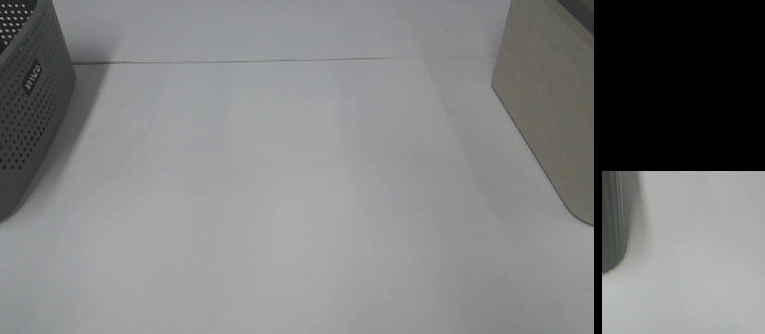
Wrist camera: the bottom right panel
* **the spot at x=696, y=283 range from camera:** 43.3 cm
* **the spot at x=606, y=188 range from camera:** 33.8 cm
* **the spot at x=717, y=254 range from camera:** 46.1 cm
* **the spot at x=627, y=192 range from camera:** 52.8 cm
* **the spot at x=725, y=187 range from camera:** 53.8 cm
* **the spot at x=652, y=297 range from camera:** 41.8 cm
